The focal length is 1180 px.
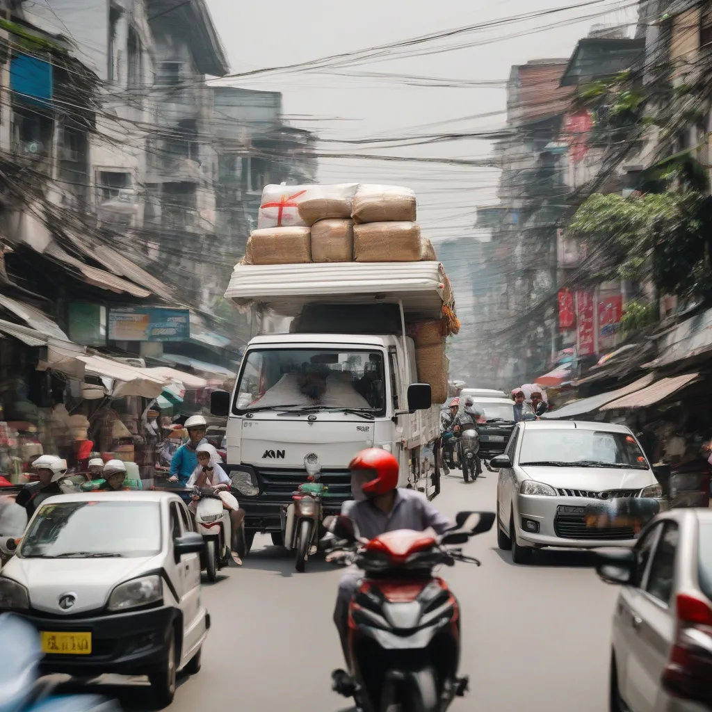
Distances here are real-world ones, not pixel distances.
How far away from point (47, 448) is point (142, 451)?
4494 millimetres

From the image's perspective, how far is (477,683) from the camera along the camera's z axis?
7105 millimetres

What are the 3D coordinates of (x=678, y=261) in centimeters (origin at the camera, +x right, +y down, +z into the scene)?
(600, -175, 2189)

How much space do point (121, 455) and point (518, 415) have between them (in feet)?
28.3

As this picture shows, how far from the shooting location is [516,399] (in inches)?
994

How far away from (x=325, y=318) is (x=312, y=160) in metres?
56.4

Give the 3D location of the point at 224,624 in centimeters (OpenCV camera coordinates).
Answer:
(-104, 213, 934)

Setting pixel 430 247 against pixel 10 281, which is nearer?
pixel 430 247

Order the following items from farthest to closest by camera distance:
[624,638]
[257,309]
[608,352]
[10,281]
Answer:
[608,352] > [10,281] > [257,309] > [624,638]

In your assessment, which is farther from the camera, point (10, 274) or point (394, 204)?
point (10, 274)

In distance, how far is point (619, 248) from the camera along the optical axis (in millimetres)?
28969

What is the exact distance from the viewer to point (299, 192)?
1625 cm

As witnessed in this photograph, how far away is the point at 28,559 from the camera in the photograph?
7.31 metres

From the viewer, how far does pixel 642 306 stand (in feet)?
98.8

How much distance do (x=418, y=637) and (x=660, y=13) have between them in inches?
877

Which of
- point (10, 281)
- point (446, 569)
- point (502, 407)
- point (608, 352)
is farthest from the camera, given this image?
point (608, 352)

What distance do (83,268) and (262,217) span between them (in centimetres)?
830

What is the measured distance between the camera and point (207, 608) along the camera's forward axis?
33.4ft

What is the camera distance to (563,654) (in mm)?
8016

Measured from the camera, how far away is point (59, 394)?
73.2 feet

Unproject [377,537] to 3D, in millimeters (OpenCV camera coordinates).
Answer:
(97, 803, 5199)

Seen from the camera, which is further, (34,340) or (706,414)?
(706,414)

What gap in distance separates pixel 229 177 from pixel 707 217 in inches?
1782
